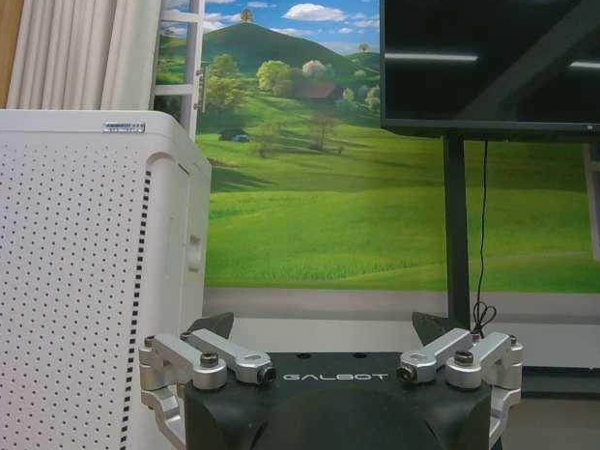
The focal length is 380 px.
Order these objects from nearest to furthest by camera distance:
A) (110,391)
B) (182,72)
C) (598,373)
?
(110,391) < (598,373) < (182,72)

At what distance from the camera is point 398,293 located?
3.490ft

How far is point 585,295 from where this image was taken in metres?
1.035

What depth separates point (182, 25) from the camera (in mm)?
1245

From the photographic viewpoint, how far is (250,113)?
3.870 ft

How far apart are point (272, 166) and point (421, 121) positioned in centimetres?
45.7

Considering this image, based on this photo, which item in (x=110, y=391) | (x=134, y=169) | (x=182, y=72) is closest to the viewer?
(x=110, y=391)

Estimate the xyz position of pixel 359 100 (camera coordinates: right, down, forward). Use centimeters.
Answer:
(18.4, -37.9, 116.8)

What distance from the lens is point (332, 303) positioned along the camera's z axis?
3.505ft

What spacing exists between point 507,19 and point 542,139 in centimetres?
29.8

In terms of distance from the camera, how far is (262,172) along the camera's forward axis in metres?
1.145

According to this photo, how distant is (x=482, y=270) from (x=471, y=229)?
121mm

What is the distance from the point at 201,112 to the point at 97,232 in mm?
695

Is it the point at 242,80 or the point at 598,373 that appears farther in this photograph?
the point at 242,80

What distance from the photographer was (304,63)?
3.935ft

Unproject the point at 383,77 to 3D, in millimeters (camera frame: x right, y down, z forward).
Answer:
(194, -343, 887)

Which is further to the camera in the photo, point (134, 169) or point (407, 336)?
point (407, 336)

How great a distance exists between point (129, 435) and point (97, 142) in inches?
17.99

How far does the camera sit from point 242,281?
1092mm

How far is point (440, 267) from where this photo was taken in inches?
42.11

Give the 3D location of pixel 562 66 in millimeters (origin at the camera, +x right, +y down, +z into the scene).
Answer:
(616, -373, 886)

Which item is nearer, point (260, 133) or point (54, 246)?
point (54, 246)

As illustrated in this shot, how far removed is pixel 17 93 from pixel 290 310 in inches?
37.88
